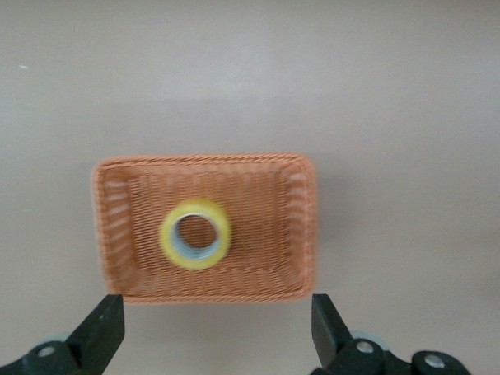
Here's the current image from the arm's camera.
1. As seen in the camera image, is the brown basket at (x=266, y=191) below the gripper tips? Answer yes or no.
No.
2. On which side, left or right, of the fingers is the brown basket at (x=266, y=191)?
Right.
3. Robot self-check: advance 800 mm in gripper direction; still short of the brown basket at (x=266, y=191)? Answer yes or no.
No
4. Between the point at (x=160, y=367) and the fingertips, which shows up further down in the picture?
The point at (x=160, y=367).
